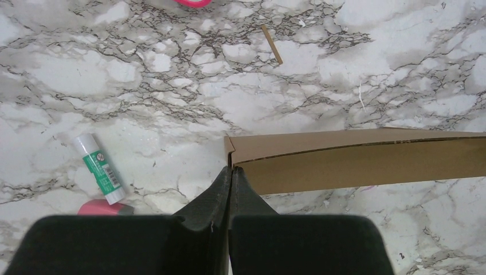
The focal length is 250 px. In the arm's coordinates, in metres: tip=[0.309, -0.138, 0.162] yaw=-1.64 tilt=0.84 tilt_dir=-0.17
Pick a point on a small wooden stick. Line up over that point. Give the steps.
Small wooden stick: pixel (263, 27)
Spot straight below the gripper: (224, 151)
Offset right in the image ≈ 0.046 m
Offset up in the image ≈ 0.147 m
Image right, in the arm's axes = (cos(yaw), sin(yaw)) = (cos(-1.64), sin(-1.64)) = (-0.069, -0.998)
Image up, in the arm's axes = (-sin(yaw), cos(yaw)) = (0.998, -0.069)
Move = offset right · image right + offset up · image up = 0.046 · (-0.069, -0.998) + 0.147 · (0.998, -0.069) = (0.144, -0.056) m
Goal = tip + move = (0.309, -0.138) + (0.144, -0.056) = (0.453, -0.194) m
Length of the move = √(0.144² + (-0.056)²) = 0.155 m
Lined up before the move (within 0.02 m)? 0.155 ≥ 0.02, so no
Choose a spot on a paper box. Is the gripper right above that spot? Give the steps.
Paper box: pixel (292, 162)
Spot straight below the gripper: (224, 151)
Offset right in the image ≈ 0.040 m
Offset up in the image ≈ 0.003 m
Image right, in the arm's axes = (cos(yaw), sin(yaw)) = (cos(-1.64), sin(-1.64)) = (-0.069, -0.998)
Image up, in the arm's axes = (-sin(yaw), cos(yaw)) = (0.998, -0.069)
Move = offset right · image right + offset up · image up = 0.040 · (-0.069, -0.998) + 0.003 · (0.998, -0.069) = (0.000, -0.040) m
Goal = tip + move = (0.309, -0.138) + (0.000, -0.040) = (0.309, -0.178) m
Length of the move = √(0.000² + (-0.040)²) = 0.040 m
Lined up (within 0.02 m)? 0.040 ≥ 0.02, so no
